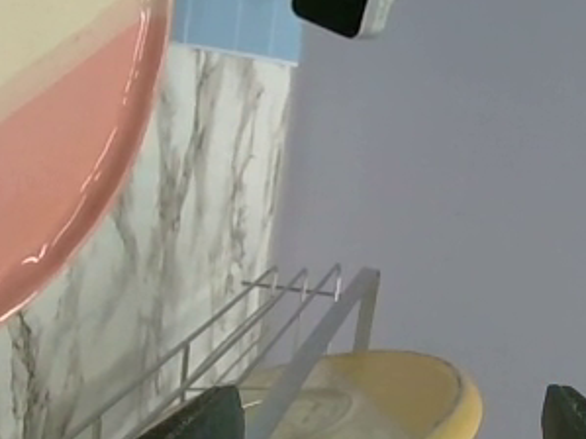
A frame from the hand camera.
> depth check: point 34,234 vs point 379,79, which is farther
Point 379,79.
> depth check: point 193,198 vs point 459,212, which is farther
Point 459,212.
> depth check: point 541,128 vs point 171,112, which is farther
Point 541,128.
> What's the range from the camera to point 394,377?
Approximately 17.4 inches.
> What's the 3D distance point 541,128 to point 171,112?
Approximately 13.7 inches.
